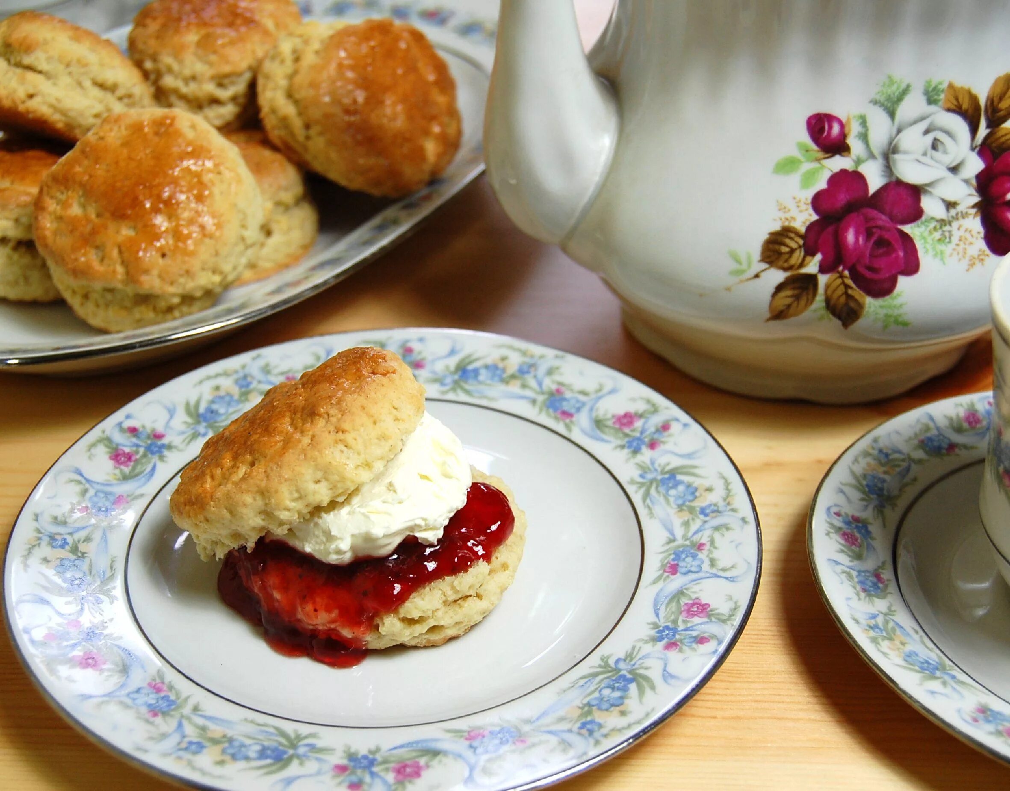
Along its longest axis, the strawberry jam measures 2.4 inches.
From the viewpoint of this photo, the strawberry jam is 12.4 inches away.
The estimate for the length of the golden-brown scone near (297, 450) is 2.2 inches.
